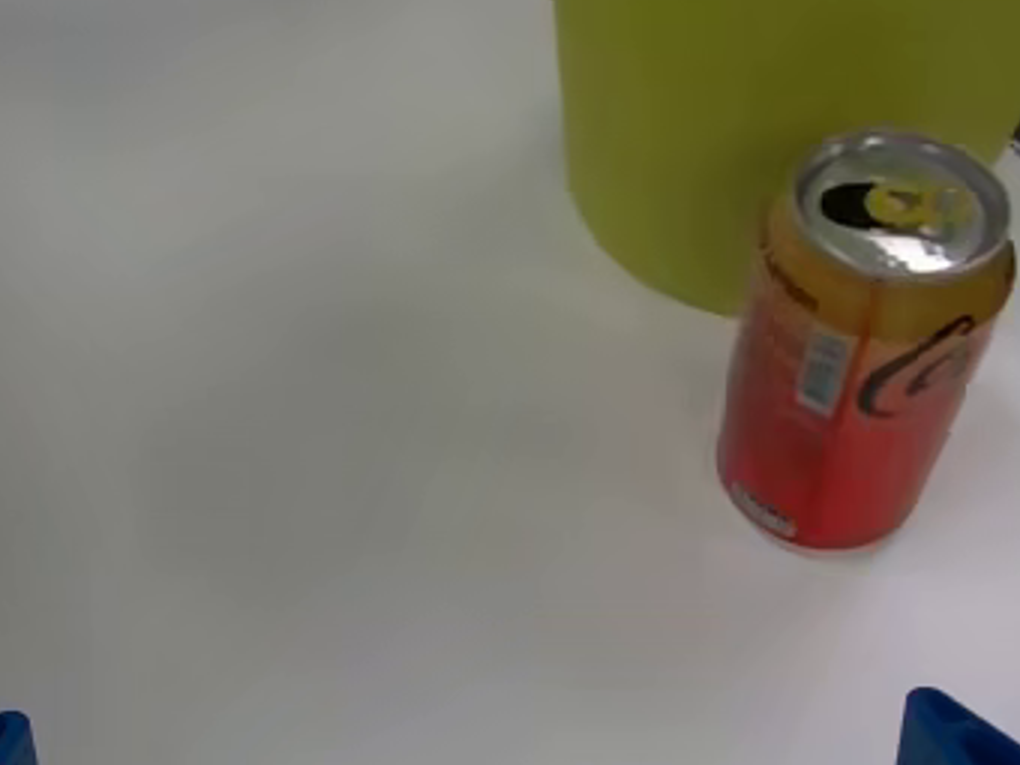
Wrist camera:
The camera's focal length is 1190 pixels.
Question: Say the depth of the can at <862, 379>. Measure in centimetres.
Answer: 30 cm

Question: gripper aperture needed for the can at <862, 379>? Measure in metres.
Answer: 0.06 m

